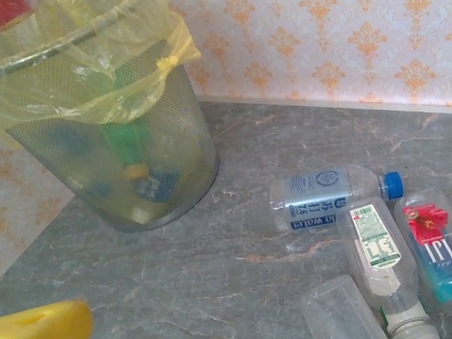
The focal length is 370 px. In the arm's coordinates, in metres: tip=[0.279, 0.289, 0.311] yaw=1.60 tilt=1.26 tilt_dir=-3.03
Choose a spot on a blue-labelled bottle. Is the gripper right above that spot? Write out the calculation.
Blue-labelled bottle: pixel (322, 198)
Going straight down, the gripper lands: below the image
Gap right in the image ≈ -0.008 m
Gap up in the image ≈ 0.252 m
Image right, in the arm's axes = (cos(yaw), sin(yaw)) = (cos(1.60), sin(1.60)) = (-0.029, 1.000)
Image up, in the arm's axes = (-sin(yaw), cos(yaw)) = (-1.000, -0.029)
Move = gap right · image right + gap up · image up = -0.008 · (-0.029, 1.000) + 0.252 · (-1.000, -0.029) = (-0.252, -0.015) m
New position = tip + move = (0.279, 0.289) + (-0.252, -0.015) = (0.027, 0.274) m
Distance to move = √((-0.252)² + (-0.015)²) = 0.252 m
Lined up (within 0.02 m)? 0.252 ≥ 0.02, so no
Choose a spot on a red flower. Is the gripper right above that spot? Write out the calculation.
Red flower: pixel (426, 222)
Going straight down, the gripper lands: below the image
Gap right in the image ≈ 0.094 m
Gap up in the image ≈ 0.198 m
Image right, in the arm's axes = (cos(yaw), sin(yaw)) = (cos(1.60), sin(1.60)) = (-0.029, 1.000)
Image up, in the arm's axes = (-sin(yaw), cos(yaw)) = (-1.000, -0.029)
Move = gap right · image right + gap up · image up = 0.094 · (-0.029, 1.000) + 0.198 · (-1.000, -0.029) = (-0.201, 0.088) m
New position = tip + move = (0.279, 0.289) + (-0.201, 0.088) = (0.078, 0.377) m
Distance to move = √((-0.201)² + 0.088²) = 0.219 m
Lined up (within 0.02 m)? 0.219 ≥ 0.02, so no
